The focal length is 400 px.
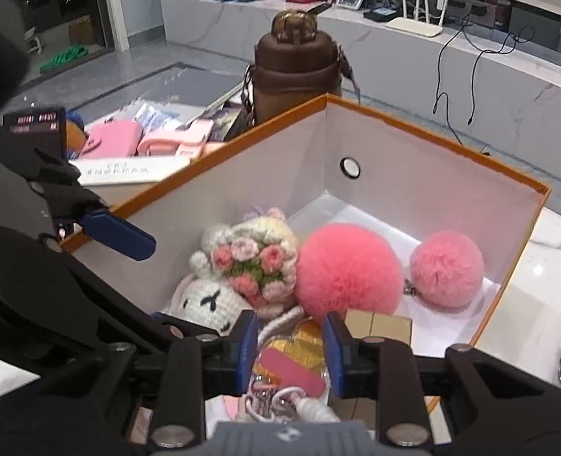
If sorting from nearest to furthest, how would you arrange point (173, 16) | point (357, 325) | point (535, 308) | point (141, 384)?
point (141, 384), point (357, 325), point (535, 308), point (173, 16)

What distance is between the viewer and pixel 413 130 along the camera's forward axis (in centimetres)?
30.6

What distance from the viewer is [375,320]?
0.241 meters

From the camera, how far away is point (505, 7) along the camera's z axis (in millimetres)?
1139

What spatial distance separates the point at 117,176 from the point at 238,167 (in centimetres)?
14.7

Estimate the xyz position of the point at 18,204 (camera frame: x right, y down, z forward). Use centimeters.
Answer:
(-9.7, -0.9, 12.5)

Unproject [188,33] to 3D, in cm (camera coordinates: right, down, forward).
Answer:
(-54.4, -113.6, 212.0)

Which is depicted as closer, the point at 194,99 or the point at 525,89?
the point at 194,99

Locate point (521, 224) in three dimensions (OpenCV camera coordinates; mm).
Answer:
(187, -3, 271)

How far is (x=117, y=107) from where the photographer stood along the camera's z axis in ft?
5.417

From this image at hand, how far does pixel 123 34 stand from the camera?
88.75 inches

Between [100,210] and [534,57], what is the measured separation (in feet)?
4.820

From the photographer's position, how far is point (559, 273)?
1.073ft

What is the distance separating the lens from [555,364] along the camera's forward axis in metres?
0.259

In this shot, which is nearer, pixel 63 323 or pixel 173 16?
pixel 63 323

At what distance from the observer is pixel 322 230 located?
0.974 ft

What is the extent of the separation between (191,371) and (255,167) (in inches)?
10.15

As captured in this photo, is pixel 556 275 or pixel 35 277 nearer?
pixel 35 277

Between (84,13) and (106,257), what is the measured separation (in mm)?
3037

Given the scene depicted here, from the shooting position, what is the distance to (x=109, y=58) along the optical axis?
224.8 cm

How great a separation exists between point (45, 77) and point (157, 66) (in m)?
0.899

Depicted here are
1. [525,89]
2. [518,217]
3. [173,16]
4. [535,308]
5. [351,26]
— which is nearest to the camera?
[518,217]

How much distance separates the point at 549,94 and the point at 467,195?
3.396 ft
